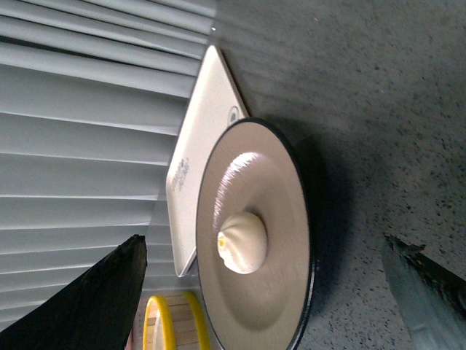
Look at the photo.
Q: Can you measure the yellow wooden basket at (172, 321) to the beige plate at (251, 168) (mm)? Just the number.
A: 290
